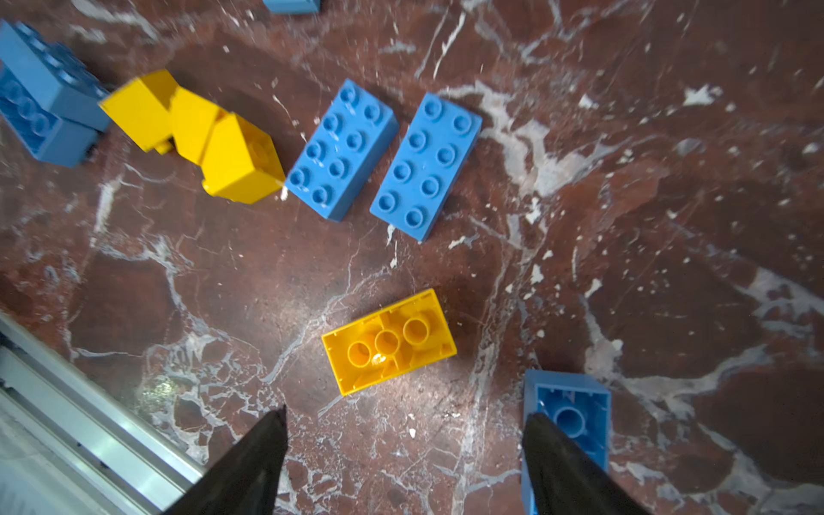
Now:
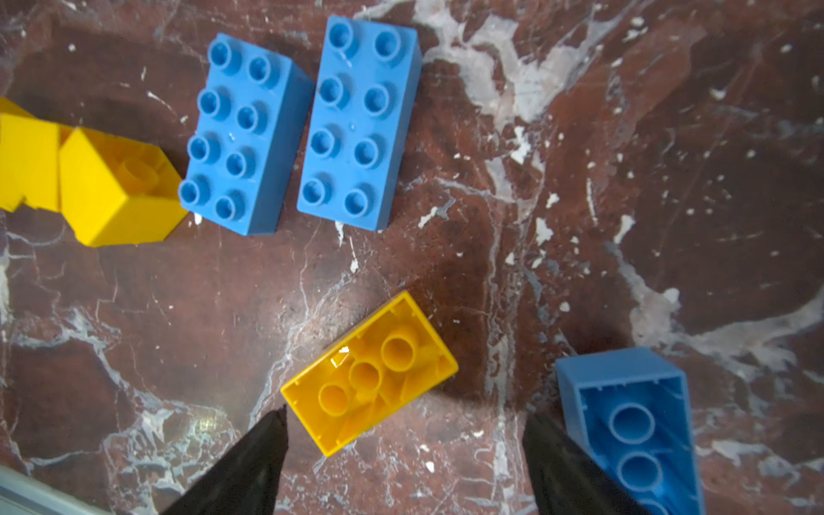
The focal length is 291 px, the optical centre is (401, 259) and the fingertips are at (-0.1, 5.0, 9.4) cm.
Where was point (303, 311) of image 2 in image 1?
[345, 285]
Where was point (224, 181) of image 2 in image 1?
[322, 177]
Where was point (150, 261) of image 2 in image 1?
[235, 216]
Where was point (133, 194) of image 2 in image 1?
[257, 168]
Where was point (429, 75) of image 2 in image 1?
[482, 146]
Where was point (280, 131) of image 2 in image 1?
[370, 154]
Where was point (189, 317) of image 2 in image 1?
[253, 267]
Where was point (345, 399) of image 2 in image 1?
[367, 356]
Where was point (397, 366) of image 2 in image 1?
[412, 341]
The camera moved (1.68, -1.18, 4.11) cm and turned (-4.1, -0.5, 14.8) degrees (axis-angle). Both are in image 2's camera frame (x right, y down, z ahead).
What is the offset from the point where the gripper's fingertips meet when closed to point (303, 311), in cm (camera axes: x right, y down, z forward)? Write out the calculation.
Match in image 1: (345, 285)
Lens distortion: small
With the camera's turn undone = (345, 285) rotated by (4.1, 0.5, -14.8) degrees = (354, 277)
Shift in x = 354 - 303 = 51 px
Pixels from centre = 354 - 401 = -47 px
Depth = (focal length × move right - pixels from centre × move ahead) / shift = (291 × 1.68 - (-47) × 4.11) / 51 = (488.88 - (-193.17)) / 51 = 682.05 / 51 = 13.4 cm
Right of the camera ≈ -4.5 cm
Down from the camera ≈ 2.2 cm
From the fingertips = (right, down, depth) - fingertips = (-4.5, 2.2, 13.4) - (-0.1, 5.0, 9.4) = (-4.4, -2.8, 4.0) cm
If I closed now, would that point be between the fingertips? no
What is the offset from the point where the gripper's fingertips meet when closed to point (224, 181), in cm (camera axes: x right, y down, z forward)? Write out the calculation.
Match in image 1: (322, 177)
Lens distortion: small
With the camera's turn undone = (322, 177) rotated by (4.1, 0.5, -14.8) degrees = (302, 178)
Shift in x = 302 - 224 = 78 px
Pixels from centre = 302 - 401 = -99 px
Depth = (focal length × move right - pixels from centre × move ahead) / shift = (291 × 1.68 - (-99) × 4.11) / 78 = (488.88 - (-406.89)) / 78 = 895.77 / 78 = 11.5 cm
Right of the camera ≈ -7.0 cm
Down from the camera ≈ -2.9 cm
From the fingertips = (right, down, depth) - fingertips = (-7.0, -2.9, 11.5) - (-0.1, 5.0, 9.4) = (-6.9, -7.9, 2.1) cm
If I closed now, would that point be between the fingertips? no
